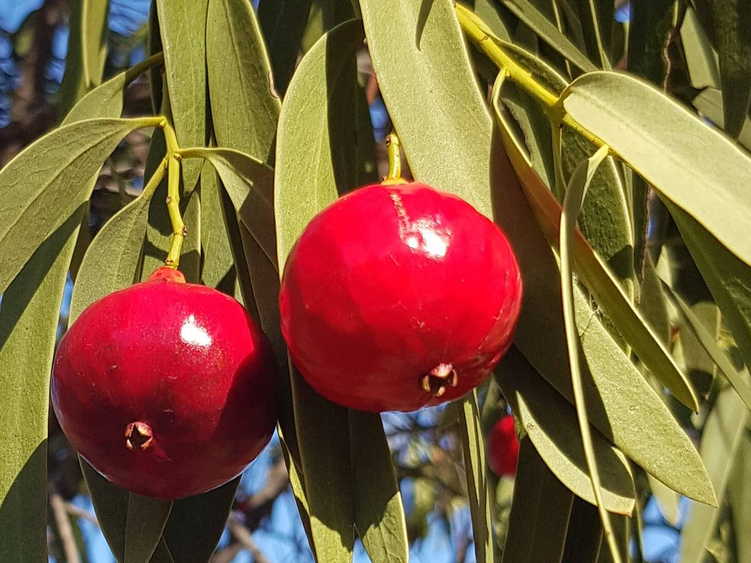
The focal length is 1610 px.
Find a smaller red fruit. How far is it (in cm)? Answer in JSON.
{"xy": [165, 388], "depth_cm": 16.8}
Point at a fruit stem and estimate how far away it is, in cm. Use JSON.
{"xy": [173, 194], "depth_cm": 18.4}
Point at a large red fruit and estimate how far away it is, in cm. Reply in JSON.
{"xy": [399, 298], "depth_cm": 15.6}
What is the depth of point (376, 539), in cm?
17.0
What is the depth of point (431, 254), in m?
0.156
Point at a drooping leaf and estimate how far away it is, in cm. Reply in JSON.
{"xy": [598, 273], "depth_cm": 16.2}
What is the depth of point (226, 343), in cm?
16.9
